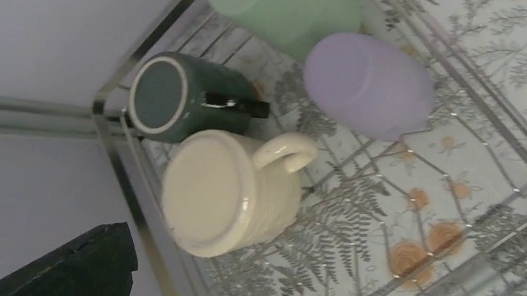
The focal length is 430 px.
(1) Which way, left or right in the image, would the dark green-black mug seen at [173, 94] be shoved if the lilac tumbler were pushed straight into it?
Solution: left
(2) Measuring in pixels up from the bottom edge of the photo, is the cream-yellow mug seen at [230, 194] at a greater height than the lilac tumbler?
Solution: no
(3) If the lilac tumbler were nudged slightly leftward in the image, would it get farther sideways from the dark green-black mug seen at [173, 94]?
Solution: no
